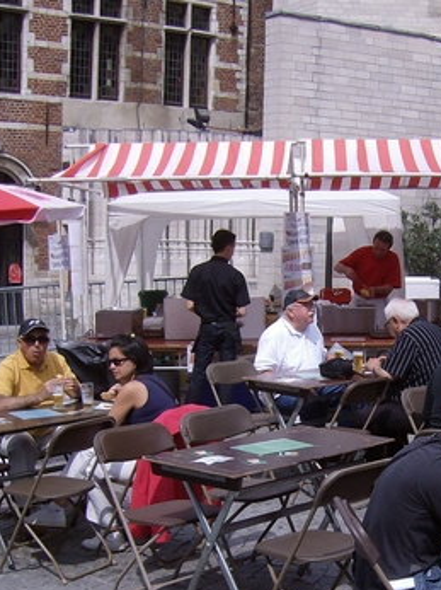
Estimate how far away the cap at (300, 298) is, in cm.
788.5
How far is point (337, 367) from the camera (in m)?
7.578
